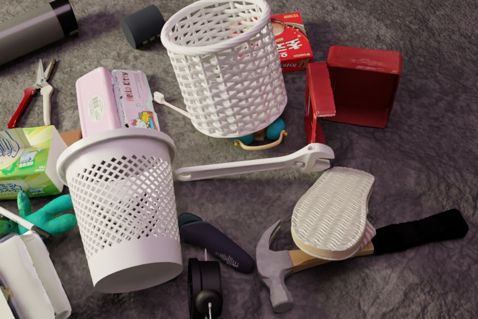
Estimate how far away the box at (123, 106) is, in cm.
109.0
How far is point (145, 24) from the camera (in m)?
1.198
